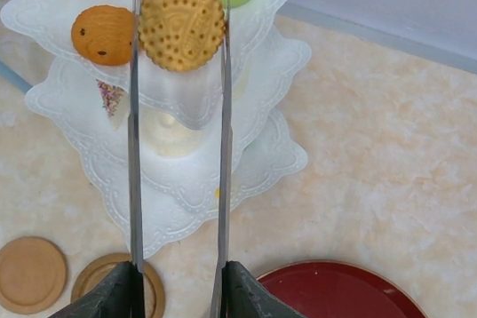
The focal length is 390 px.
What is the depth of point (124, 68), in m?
0.229
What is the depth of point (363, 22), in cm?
53.4
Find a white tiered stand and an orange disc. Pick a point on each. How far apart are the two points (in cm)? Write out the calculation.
White tiered stand: at (181, 96), depth ≈ 22.3 cm
Orange disc: at (29, 267), depth ≈ 45.1 cm
Gap across the image ≈ 22.6 cm
Depth gap = 45.1 − 22.3 = 22.8 cm
Total distance = √(gap across the image² + depth gap²) = √(22.6² + 22.8²) = 32.1 cm
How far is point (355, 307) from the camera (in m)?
0.469
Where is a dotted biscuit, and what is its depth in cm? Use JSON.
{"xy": [103, 25], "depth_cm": 23.0}
